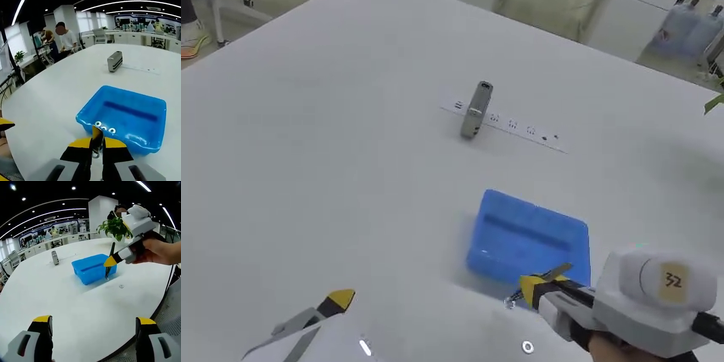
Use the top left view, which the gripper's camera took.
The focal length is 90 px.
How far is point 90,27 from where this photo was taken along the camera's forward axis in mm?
4436

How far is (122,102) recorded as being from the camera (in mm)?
234

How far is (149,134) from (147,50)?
71.2 centimetres

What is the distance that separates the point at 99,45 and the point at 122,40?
1.644 metres

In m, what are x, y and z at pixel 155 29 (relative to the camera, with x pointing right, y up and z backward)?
(2.739, 2.671, -2.684)

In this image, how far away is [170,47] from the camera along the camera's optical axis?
145.2 cm

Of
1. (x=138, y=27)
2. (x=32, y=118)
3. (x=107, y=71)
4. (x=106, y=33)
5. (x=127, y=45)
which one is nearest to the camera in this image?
(x=32, y=118)

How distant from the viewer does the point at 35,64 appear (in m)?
2.130

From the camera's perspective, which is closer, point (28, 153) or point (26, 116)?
point (28, 153)

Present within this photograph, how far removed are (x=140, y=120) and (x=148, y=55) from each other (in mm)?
523

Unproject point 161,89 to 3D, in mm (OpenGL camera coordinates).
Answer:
(246, 5, -261)

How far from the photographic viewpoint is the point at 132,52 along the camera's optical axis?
599 mm

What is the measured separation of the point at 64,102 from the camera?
0.311 m

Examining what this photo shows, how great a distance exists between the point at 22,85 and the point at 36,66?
198.8cm

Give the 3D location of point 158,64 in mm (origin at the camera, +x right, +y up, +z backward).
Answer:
(366, 144, -403)

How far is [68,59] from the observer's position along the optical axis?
2.403 feet

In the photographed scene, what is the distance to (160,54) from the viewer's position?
527 mm

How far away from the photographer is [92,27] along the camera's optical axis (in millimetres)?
4469

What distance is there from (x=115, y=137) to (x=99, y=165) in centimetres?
7.1

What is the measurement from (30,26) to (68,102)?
1997 mm

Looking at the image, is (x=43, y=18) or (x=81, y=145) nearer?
(x=81, y=145)

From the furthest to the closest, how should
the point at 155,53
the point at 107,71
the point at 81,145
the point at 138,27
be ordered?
the point at 138,27
the point at 155,53
the point at 107,71
the point at 81,145

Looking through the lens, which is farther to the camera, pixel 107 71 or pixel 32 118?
pixel 107 71
